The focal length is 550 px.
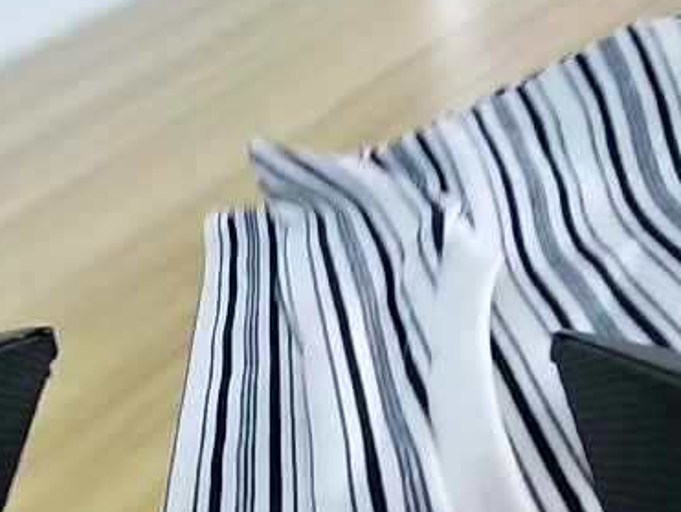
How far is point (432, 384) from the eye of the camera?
0.18m

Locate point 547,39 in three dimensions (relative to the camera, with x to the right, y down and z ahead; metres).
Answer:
(0.114, -0.120, 0.325)

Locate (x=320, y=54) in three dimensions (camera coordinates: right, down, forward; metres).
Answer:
(-0.015, -0.144, 0.404)

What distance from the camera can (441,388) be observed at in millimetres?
174

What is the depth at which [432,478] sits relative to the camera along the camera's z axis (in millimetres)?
155

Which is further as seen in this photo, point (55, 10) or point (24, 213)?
point (55, 10)

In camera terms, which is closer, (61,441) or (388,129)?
(61,441)

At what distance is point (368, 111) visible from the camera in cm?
32.2

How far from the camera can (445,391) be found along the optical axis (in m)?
0.17

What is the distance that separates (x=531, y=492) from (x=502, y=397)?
1.11 inches

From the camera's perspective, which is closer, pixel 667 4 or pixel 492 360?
pixel 492 360

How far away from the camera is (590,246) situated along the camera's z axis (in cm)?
20.6

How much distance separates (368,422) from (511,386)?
0.04 metres

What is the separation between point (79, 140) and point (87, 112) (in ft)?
0.16

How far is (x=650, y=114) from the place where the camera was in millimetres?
228

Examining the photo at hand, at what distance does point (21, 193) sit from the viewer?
37.2 centimetres
